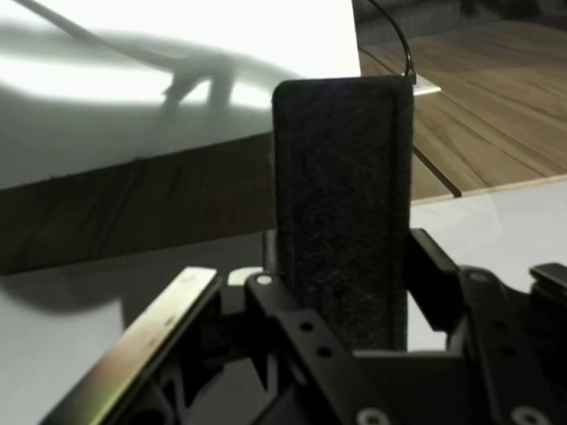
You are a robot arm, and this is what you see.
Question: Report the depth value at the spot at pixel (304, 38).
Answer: About 27.0 cm from the camera.

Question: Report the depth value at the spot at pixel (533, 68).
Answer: About 83.5 cm from the camera.

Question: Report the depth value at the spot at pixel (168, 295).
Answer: About 11.3 cm from the camera.

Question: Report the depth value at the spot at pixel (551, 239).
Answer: About 40.2 cm from the camera.

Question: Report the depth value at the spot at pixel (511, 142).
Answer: About 58.3 cm from the camera.

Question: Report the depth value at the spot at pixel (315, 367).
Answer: About 8.1 cm from the camera.

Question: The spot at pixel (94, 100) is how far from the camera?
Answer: Its depth is about 28.3 cm.

